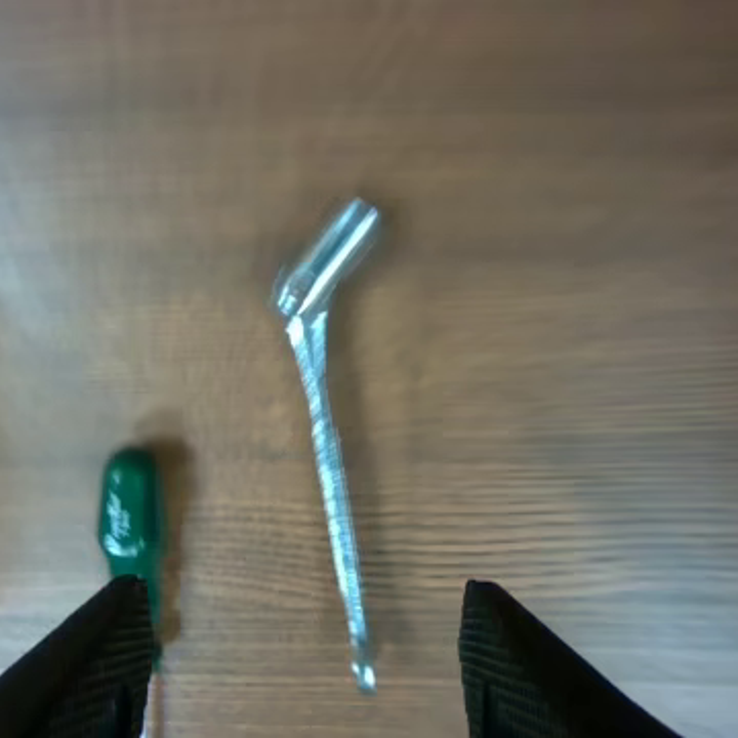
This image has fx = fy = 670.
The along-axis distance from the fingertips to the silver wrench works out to 10 centimeters.
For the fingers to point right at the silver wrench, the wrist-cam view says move up.
